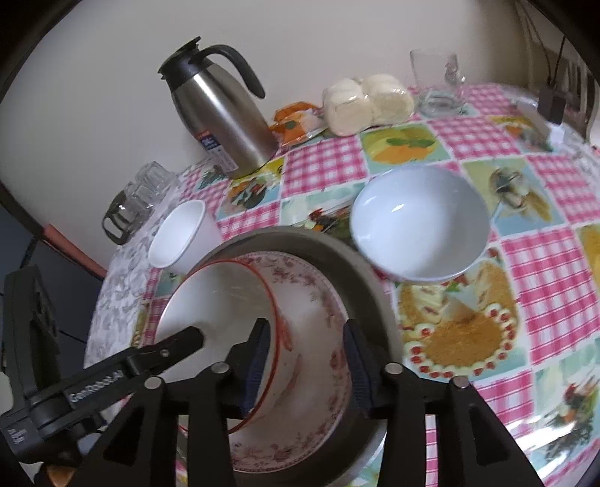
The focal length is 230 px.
Prompt: I'd like the distance from the camera to the spot at pixel 198,97.
A. 9.6 centimeters B. 15.9 centimeters C. 26.4 centimeters
Response: C

Prompt: How far is it from the round white bowl at 419,224 over to the spot at pixel 355,147?
A. 3.9 centimeters B. 8.3 centimeters C. 17.7 centimeters
Response: C

Prompt: The spot at pixel 208,275 — depth?
A. 15.4 centimeters B. 26.4 centimeters
Response: A

Prompt: Let me know the depth of the spot at pixel 354,253.
A. 10.7 centimeters B. 15.4 centimeters
Response: B

Prompt: Is the spot at pixel 207,84 or is the spot at pixel 443,271 the farther one from the camera?
A. the spot at pixel 207,84 B. the spot at pixel 443,271
Response: A

Prompt: Do you think the spot at pixel 166,162 or the round white bowl at 419,224 is closer to the camera?
A. the round white bowl at 419,224 B. the spot at pixel 166,162
Response: A

Prompt: The spot at pixel 443,271 from the spot at pixel 208,275, distance?
A. 17.3 centimeters B. 31.4 centimeters
Response: A

Prompt: what depth is the spot at pixel 355,147 at
A. 84.1 centimeters B. 30.3 centimeters C. 59.8 centimeters D. 42.6 centimeters
Response: B

